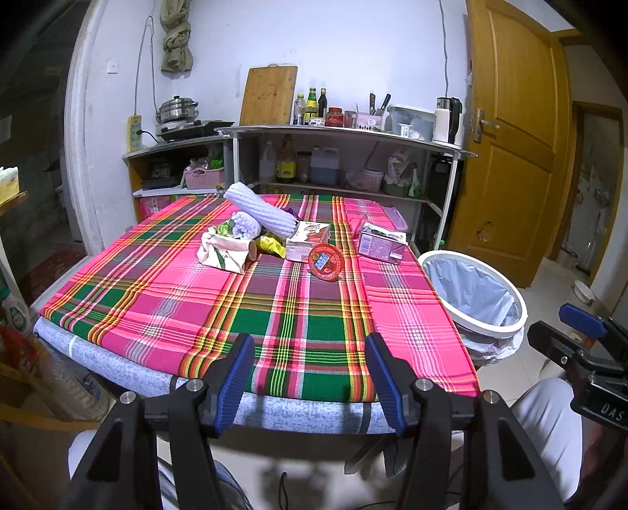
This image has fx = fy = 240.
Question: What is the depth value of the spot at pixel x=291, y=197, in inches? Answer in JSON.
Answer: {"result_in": 24.9}

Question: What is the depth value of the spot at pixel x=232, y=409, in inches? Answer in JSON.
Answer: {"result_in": 3.0}

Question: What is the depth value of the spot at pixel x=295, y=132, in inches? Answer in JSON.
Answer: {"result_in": 38.0}

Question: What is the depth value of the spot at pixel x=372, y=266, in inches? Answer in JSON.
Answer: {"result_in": 13.6}

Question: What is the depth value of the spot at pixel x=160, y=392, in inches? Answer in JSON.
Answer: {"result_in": 6.5}

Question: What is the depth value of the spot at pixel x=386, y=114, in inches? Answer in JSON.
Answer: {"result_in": 45.2}

